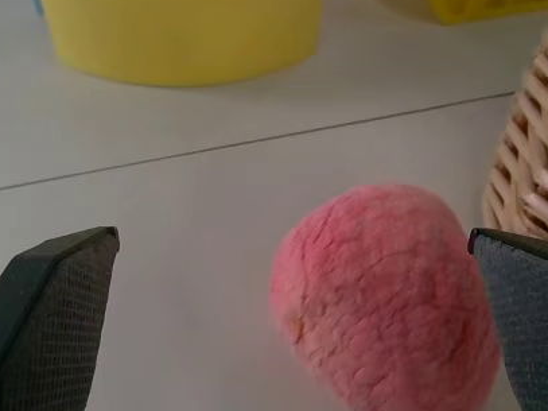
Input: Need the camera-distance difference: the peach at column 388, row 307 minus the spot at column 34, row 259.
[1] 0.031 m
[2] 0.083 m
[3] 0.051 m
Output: [3]
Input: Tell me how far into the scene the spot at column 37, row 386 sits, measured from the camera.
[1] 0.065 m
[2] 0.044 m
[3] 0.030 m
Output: [1]
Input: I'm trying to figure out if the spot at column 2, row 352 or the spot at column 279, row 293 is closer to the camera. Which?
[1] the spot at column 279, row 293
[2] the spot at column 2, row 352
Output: [2]
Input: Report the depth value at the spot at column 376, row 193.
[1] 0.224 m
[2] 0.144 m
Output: [2]
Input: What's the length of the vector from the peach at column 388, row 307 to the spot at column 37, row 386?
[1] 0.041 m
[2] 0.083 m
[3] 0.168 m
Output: [2]
